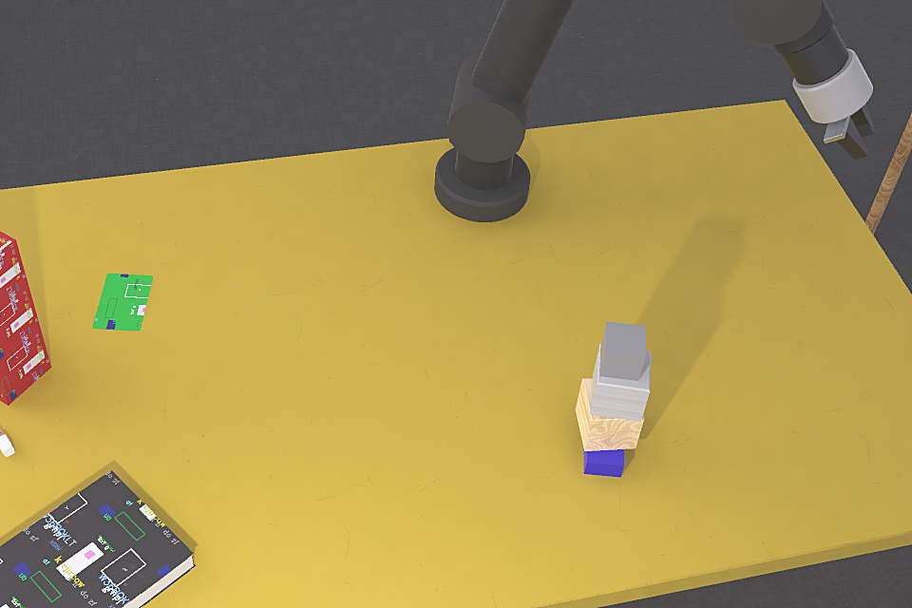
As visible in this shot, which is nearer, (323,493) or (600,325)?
(323,493)

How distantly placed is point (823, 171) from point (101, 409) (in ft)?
3.222

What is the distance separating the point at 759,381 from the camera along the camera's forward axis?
4.690 feet

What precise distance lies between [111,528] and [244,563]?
133mm

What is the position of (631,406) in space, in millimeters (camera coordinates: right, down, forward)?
(177, 103, 1264)

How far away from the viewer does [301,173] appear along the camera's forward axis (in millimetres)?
1613

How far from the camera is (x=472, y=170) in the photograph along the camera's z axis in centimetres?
154.3

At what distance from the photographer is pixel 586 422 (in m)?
1.304

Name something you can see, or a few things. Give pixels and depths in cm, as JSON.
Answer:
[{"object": "card", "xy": [123, 302], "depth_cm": 144.5}]

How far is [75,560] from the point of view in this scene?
47.04 inches

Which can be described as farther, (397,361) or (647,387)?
(397,361)

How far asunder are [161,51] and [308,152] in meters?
0.521

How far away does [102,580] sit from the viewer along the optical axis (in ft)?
3.878

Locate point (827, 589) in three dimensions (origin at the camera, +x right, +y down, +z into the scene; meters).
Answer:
(0.653, 0.501, 2.196)

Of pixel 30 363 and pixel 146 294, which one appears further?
pixel 146 294

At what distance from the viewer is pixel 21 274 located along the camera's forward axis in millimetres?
1259

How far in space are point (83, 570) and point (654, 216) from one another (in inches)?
32.33

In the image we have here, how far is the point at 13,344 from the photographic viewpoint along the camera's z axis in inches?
51.14
